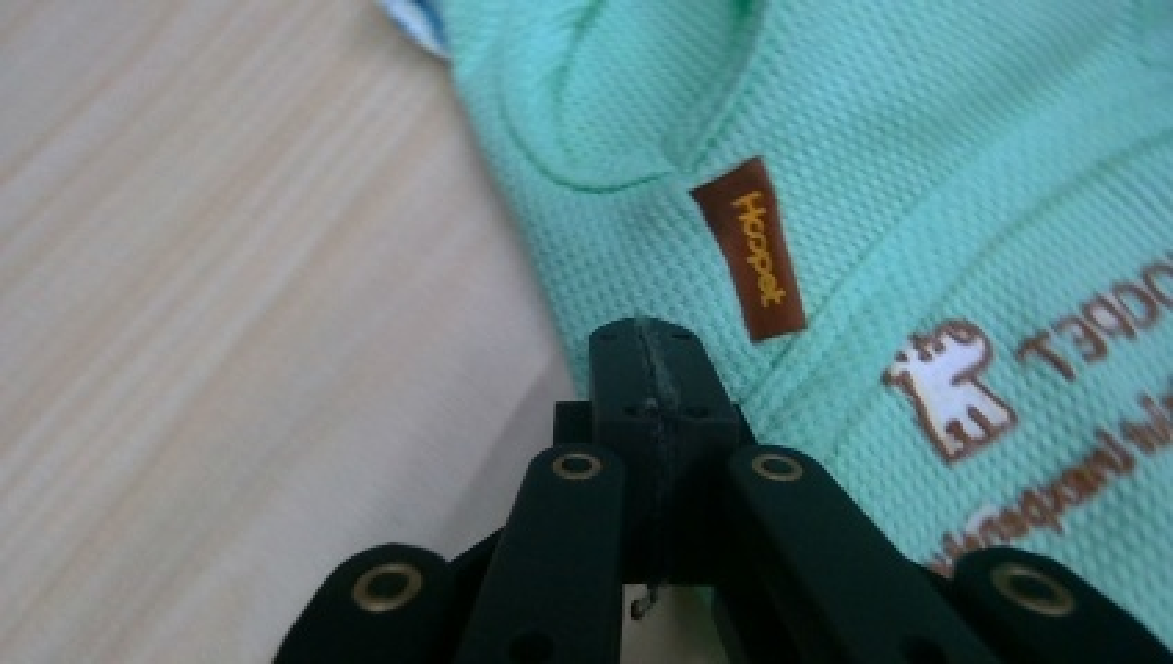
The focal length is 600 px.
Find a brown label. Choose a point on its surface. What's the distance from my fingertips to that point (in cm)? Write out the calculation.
Where the fingertips would meet: pixel (637, 372), depth ≈ 11.4 cm
Brown label: pixel (748, 250), depth ≈ 10.0 cm
Ahead = object depth − fingertip depth = 10.0 − 11.4 = -1.4 cm
Right of the fingertips ≈ 1.7 cm
Down from the fingertips ≈ -2.1 cm
Distance = √(ahead² + right² + down²) = √((-1.4)² + 1.7² + (-2.1)²) = 3.0 cm
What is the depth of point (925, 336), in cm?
9.5
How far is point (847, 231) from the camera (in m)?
0.099
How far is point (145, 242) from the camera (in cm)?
13.4
